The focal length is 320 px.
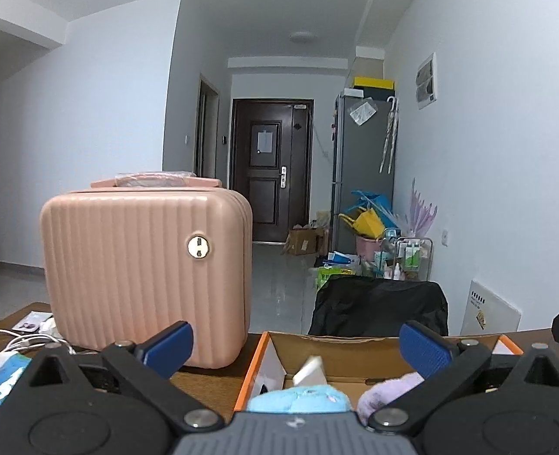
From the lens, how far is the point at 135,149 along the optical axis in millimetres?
2513

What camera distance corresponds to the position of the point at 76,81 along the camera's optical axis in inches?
96.17

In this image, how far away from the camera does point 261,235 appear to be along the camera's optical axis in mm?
4834

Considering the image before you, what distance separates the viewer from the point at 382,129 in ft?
9.201

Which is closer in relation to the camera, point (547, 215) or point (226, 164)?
point (547, 215)

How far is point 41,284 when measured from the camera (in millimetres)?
2616

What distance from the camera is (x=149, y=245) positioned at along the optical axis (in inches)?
14.50

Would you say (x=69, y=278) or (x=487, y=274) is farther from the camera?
(x=487, y=274)

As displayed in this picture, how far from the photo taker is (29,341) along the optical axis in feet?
1.274

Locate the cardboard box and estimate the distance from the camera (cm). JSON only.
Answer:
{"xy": [386, 342], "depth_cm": 37.4}

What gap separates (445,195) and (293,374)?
1.680 metres

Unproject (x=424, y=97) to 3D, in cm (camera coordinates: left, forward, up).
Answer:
(-100.2, 199.2, 93.1)

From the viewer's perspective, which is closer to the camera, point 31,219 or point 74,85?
point 74,85

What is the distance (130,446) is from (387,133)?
3083 millimetres

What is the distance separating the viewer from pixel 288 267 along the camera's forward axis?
3750mm

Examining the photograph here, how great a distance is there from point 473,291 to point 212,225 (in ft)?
4.529

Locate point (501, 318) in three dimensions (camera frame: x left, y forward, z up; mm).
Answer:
(-881, 1036, -352)

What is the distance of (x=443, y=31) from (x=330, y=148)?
2997 mm
